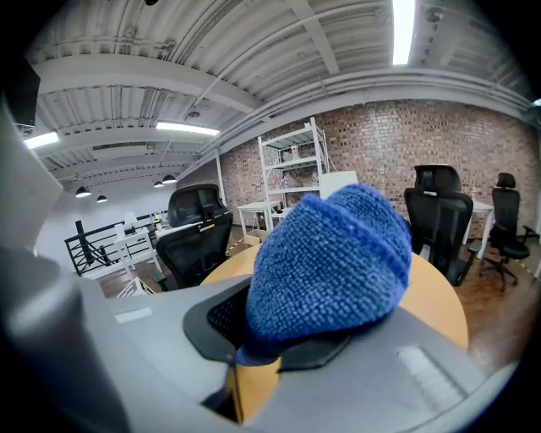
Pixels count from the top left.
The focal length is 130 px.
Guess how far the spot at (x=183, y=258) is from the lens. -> around 60.5 cm
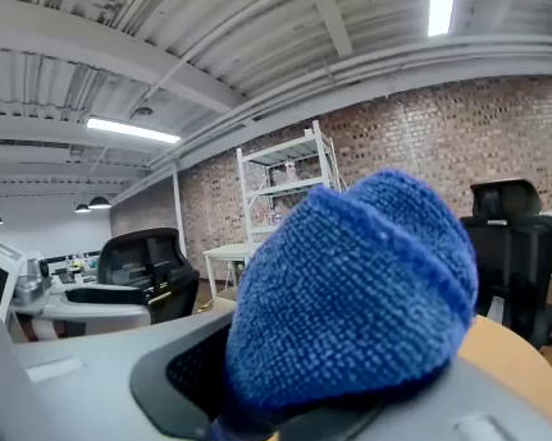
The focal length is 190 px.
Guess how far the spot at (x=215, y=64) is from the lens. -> around 180.4 cm
